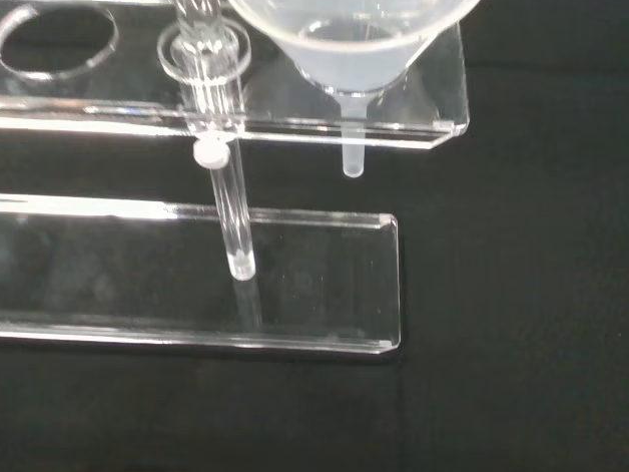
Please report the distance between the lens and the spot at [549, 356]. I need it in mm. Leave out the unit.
365
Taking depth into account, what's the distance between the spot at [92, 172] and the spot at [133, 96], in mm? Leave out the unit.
229
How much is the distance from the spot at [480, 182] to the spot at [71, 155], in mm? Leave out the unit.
290
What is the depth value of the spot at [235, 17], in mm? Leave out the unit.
231
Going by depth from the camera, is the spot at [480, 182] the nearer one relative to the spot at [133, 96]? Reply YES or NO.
NO.
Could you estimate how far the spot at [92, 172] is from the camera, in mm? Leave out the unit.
429
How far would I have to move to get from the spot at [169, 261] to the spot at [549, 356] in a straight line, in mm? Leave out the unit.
239
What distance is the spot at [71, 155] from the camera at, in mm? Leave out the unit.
437
